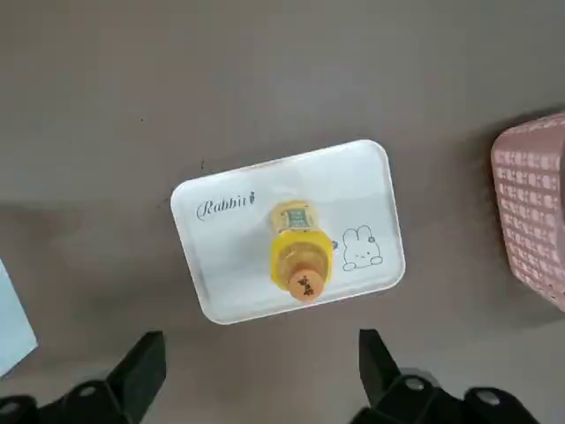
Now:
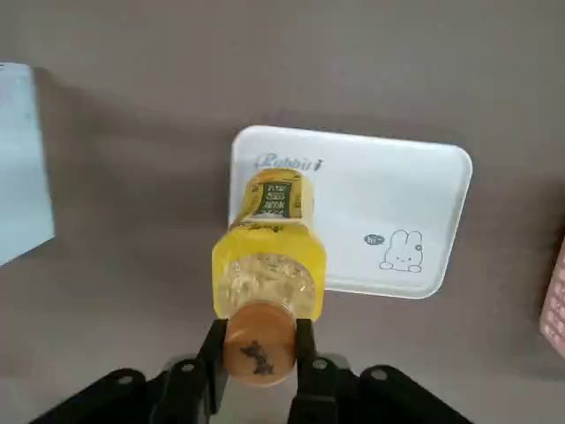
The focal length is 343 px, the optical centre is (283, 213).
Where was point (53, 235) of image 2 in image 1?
[36, 344]
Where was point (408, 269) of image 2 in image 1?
[370, 263]
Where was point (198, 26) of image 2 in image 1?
[107, 117]
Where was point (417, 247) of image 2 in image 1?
[370, 240]
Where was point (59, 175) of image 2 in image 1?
[27, 285]
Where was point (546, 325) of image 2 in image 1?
[515, 270]
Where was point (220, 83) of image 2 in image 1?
[142, 156]
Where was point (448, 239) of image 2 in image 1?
[393, 224]
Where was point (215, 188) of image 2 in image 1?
[170, 249]
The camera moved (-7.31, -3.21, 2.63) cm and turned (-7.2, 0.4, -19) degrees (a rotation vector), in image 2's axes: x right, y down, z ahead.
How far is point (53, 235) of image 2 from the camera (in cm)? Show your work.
In image 1: (36, 344)
Lens distortion: small
With the camera's turn undone = (36, 344) rotated by (7.2, -0.4, 19) degrees = (17, 213)
Shift in x = 17 - 53 = -36 px
Pixels from centre = 17 - 283 = -266 px
Depth = (focal length * move right - pixels from centre * move ahead) / shift = (343 * (-7.31) - (-266) * 2.63) / (-36) = (-2507.33 - (-699.58)) / (-36) = -1807.75 / (-36) = 50.2 cm
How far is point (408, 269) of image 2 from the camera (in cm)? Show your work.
In image 1: (370, 263)
Lens distortion: small
With the camera's turn undone = (370, 263) rotated by (7.2, -0.4, 19) degrees = (353, 245)
Shift in x = 353 - 408 = -55 px
Pixels from centre = 353 - 283 = 70 px
Depth = (focal length * move right - pixels from centre * move ahead) / shift = (343 * (-7.31) - 70 * 2.63) / (-55) = (-2507.33 - 184.1) / (-55) = -2691.43 / (-55) = 48.9 cm
